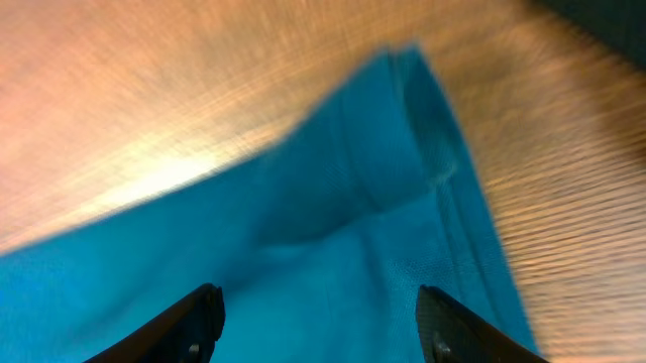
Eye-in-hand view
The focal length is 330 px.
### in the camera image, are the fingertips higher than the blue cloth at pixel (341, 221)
No

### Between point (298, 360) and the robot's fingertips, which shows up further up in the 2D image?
The robot's fingertips

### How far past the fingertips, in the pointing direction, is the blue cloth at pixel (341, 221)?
About 2.1 inches

